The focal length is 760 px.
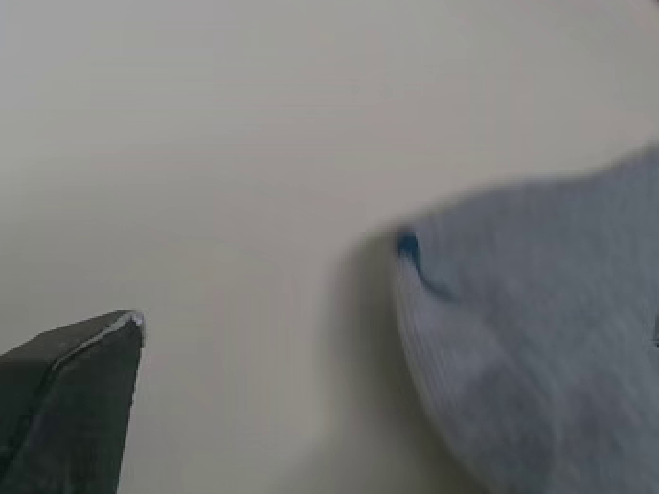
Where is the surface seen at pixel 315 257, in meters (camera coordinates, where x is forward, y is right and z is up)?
(0.134, -0.003, -0.002)

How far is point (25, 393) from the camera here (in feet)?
0.226

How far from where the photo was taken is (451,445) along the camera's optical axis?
4.84 inches

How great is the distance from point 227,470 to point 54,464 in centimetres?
4.2

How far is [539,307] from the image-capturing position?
14.1 cm

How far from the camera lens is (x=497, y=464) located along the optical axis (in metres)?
0.124

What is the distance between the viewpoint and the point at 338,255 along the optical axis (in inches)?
5.36

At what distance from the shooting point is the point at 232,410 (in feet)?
0.370

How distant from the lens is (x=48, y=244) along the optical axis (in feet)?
0.361

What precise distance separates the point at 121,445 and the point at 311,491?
35 mm

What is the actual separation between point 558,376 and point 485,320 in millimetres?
18

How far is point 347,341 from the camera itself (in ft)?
0.419

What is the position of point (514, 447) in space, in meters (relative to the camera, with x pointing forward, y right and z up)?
(0.127, 0.031, -0.034)

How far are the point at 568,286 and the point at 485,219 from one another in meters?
0.021

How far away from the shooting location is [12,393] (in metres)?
0.069

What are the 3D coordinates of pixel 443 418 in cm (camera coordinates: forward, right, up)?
(12.4, 1.9, -2.8)
